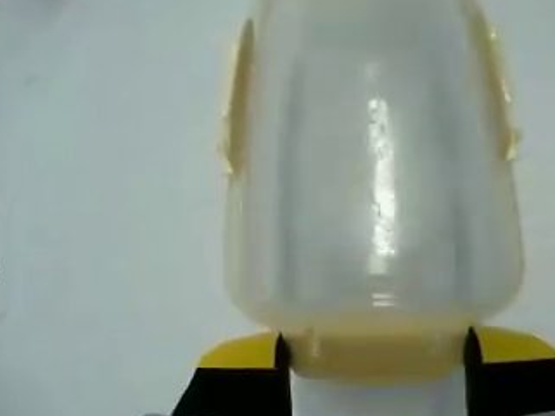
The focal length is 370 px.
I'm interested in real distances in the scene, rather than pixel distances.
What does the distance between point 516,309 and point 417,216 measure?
9.0cm

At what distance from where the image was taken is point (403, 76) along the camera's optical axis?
0.605ft

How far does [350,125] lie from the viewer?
0.19 meters

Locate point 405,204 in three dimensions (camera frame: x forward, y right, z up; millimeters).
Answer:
(173, 62, 1)

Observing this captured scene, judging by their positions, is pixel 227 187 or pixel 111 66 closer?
pixel 227 187

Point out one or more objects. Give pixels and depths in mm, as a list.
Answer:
- white counter [73, 213]: 275 mm
- desk [73, 178]: 284 mm

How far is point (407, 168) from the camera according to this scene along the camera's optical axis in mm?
174

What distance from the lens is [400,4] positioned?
19.0 cm

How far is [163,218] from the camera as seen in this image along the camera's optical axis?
0.25m

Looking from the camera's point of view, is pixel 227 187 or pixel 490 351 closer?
pixel 490 351

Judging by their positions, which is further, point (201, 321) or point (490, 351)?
point (201, 321)

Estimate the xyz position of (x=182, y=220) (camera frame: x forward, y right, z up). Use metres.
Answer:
(0.245, -0.065, -0.009)

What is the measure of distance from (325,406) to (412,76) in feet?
0.65

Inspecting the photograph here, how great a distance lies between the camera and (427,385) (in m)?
0.18

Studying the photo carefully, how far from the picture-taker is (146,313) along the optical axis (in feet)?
0.78

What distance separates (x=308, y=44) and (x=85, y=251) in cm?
22.5

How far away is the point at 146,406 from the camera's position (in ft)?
0.73

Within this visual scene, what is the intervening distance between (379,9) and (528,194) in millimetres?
151
